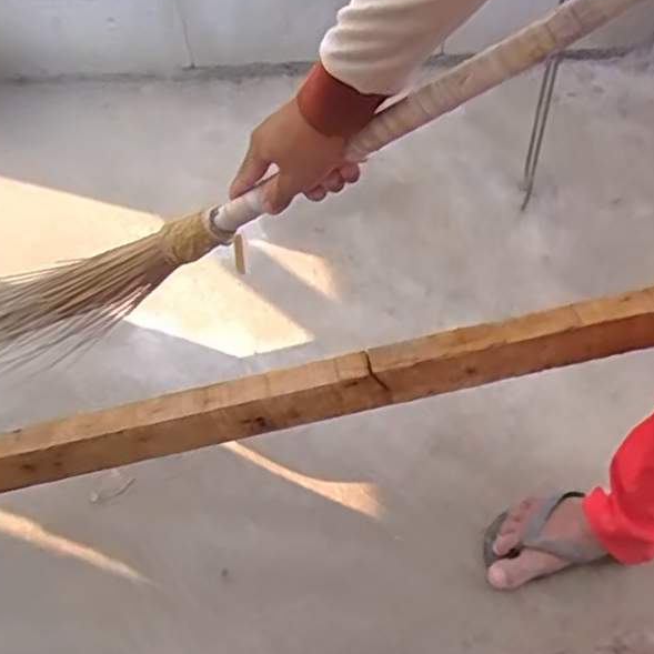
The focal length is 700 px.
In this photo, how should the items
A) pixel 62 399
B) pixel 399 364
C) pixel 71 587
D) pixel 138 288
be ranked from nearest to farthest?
pixel 399 364, pixel 138 288, pixel 71 587, pixel 62 399

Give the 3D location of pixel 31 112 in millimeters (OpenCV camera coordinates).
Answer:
(-624, -454, 1615)

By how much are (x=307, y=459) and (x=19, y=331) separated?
0.39 meters

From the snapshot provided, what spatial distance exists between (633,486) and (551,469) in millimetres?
224

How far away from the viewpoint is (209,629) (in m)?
0.83

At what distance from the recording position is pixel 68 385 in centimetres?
109.0

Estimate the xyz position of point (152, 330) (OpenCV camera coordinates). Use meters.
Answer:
(-0.273, 0.008, 1.158)

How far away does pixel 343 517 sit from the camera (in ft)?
3.03

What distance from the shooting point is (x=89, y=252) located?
4.464 feet

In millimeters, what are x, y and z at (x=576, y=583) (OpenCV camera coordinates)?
(312, 320, 835)

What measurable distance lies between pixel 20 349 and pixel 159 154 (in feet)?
2.60

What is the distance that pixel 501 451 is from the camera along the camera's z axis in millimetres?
991

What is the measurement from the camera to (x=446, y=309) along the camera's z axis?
45.51 inches

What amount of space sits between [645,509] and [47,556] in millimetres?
732

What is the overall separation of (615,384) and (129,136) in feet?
3.79

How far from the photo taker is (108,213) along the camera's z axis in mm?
1364

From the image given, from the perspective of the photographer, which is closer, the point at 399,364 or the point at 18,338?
the point at 399,364

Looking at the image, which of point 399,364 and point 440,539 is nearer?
point 399,364

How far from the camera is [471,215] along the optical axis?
143.9 centimetres

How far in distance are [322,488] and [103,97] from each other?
1110 millimetres

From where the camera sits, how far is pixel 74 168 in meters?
1.55

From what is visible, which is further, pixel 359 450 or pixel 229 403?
pixel 359 450

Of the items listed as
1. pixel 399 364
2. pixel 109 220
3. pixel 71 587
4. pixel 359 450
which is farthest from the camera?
pixel 109 220
